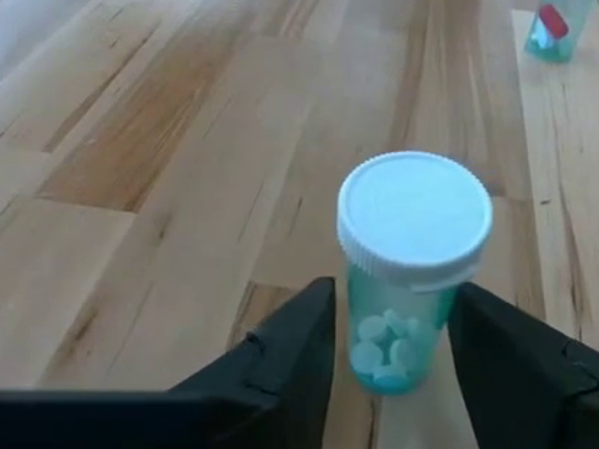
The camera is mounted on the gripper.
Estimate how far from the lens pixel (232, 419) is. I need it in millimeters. Estimated at 40 mm.
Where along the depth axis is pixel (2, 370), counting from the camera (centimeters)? Close to 13.1 cm.
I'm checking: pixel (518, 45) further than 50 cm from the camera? nope
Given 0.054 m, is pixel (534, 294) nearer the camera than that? nope
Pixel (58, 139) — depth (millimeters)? Around 189 mm.
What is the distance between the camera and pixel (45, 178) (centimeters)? Roughly 17.6 cm from the viewpoint.
